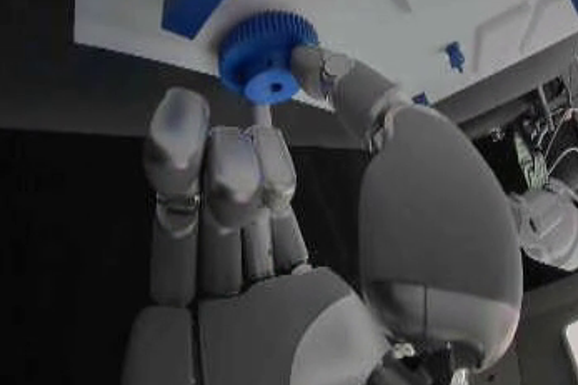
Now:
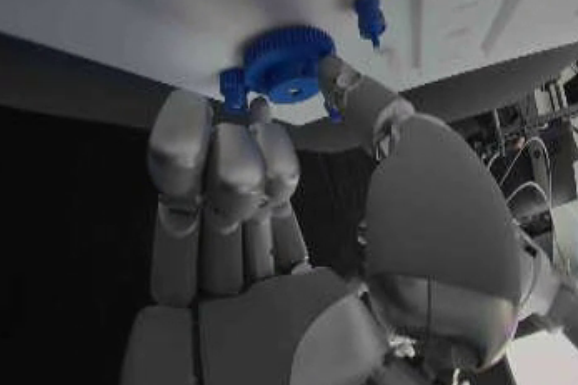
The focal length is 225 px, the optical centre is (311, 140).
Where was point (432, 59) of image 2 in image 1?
[485, 64]
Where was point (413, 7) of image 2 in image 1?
[476, 41]
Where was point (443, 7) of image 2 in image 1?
[493, 39]
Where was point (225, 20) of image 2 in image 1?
[377, 64]
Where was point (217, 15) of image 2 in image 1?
[374, 62]
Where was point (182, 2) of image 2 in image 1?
[360, 56]
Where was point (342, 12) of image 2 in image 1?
[438, 51]
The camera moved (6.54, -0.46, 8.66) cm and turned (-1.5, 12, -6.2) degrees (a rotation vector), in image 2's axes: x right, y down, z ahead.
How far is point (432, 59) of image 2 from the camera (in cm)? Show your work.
Match in image 1: (485, 64)
Lens distortion: too large to triangulate
Estimated depth ≈ 16.1 cm
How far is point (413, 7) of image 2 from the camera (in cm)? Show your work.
Match in image 1: (476, 41)
Lens distortion: too large to triangulate
Estimated depth ≈ 10.7 cm
